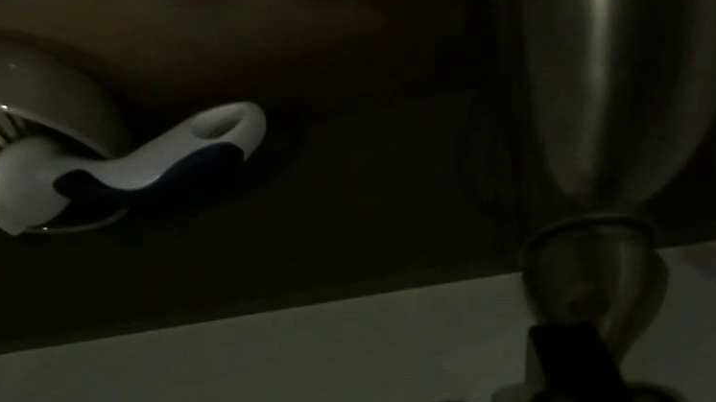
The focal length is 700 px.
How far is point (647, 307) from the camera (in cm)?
23.5
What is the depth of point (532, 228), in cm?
24.2
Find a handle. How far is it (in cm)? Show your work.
Location: (206, 147)
Edge pixels: (72, 200), (265, 122)
Size in pixels = √((265 - 72)² + (200 - 122)²) = 208 px
Actual size ≈ 10.8 cm
Depth = focal length · actual size / size in pixels = 700 · 10.8 / 208 = 36.3 cm
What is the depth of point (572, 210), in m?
0.23
